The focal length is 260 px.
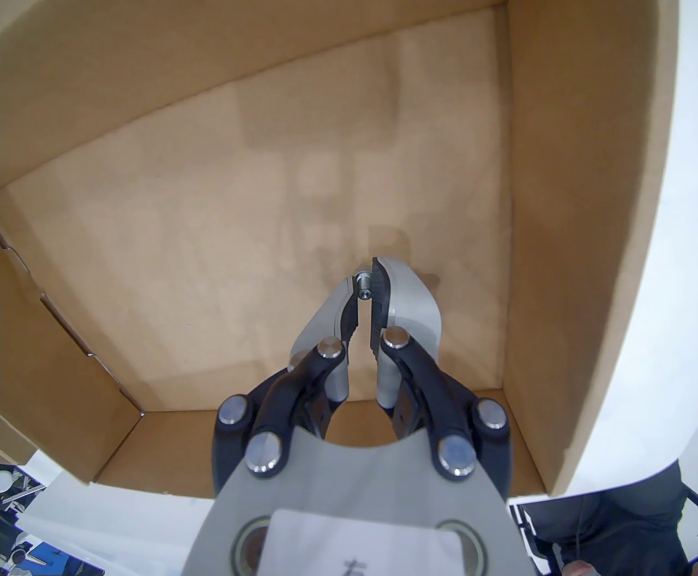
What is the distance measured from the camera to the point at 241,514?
49 millimetres

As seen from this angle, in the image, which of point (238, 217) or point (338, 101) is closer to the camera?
point (338, 101)

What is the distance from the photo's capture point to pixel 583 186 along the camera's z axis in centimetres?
7.8

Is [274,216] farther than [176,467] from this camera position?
No

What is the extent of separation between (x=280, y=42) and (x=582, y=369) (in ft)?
0.51

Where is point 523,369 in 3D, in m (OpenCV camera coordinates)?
(0.089, 0.051, 0.141)

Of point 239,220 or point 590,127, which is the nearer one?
point 590,127

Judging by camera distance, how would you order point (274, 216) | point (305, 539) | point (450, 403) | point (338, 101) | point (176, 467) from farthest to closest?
point (176, 467) → point (274, 216) → point (338, 101) → point (450, 403) → point (305, 539)

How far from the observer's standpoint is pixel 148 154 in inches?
4.55

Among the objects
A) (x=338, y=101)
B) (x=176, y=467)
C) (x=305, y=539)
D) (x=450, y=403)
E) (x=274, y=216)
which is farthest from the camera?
(x=176, y=467)

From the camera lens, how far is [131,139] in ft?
0.37

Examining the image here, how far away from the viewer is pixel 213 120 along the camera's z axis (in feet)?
0.35

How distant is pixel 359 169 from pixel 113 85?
0.10m

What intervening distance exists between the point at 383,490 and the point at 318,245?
0.10 metres

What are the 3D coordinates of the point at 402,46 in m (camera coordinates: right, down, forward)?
(0.016, -0.085, 0.093)

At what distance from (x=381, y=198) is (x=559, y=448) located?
0.453 feet

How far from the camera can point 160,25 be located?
0.202ft

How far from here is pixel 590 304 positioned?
0.274 feet

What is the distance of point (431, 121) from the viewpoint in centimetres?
10.4

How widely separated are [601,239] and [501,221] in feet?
0.16

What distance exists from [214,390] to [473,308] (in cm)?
19.6

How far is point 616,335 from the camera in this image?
7.7cm

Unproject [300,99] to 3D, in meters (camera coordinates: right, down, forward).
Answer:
(-0.024, -0.072, 0.103)
